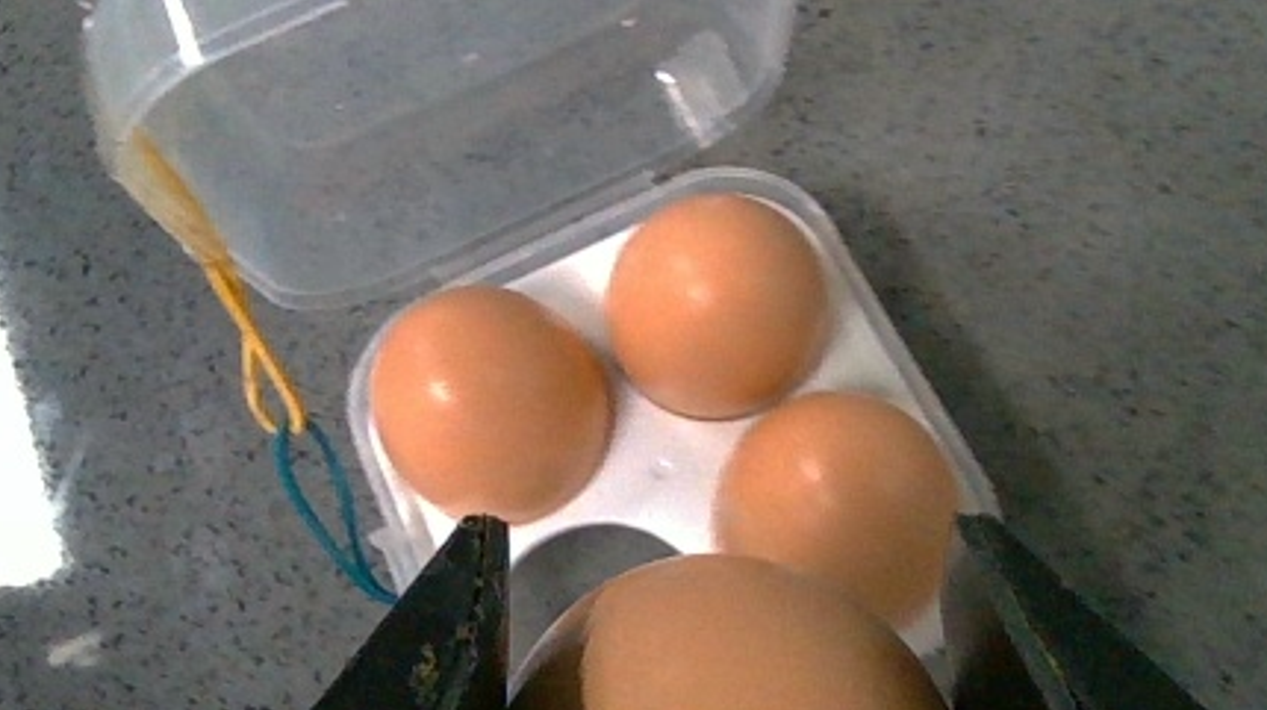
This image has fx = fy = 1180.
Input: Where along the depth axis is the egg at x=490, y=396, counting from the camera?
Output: 20 centimeters
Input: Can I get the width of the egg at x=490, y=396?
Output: 4 centimeters
